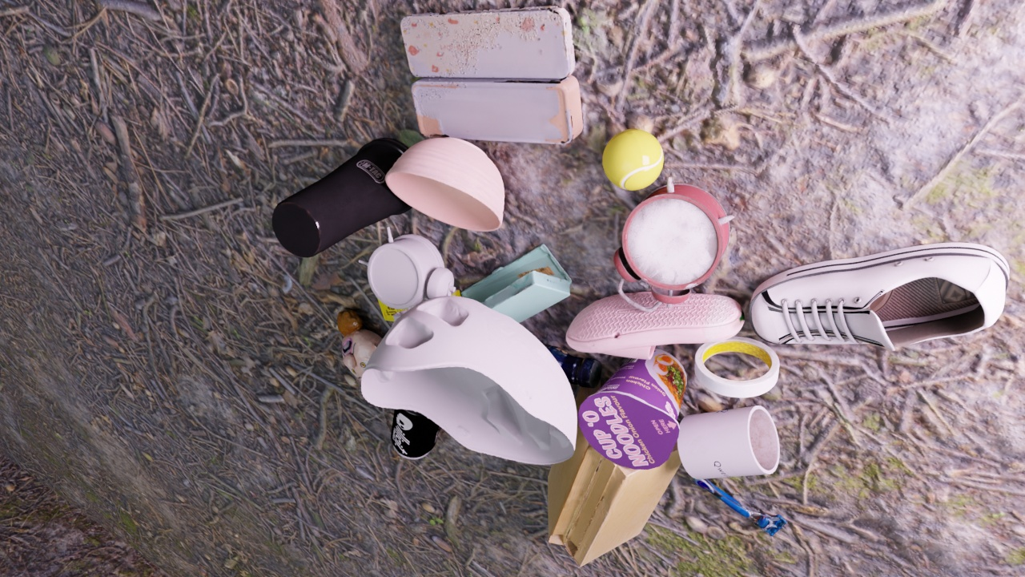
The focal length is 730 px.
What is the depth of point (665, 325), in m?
0.855
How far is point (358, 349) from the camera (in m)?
1.190
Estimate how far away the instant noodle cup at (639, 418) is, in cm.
93.3
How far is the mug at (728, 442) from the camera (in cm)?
94.2
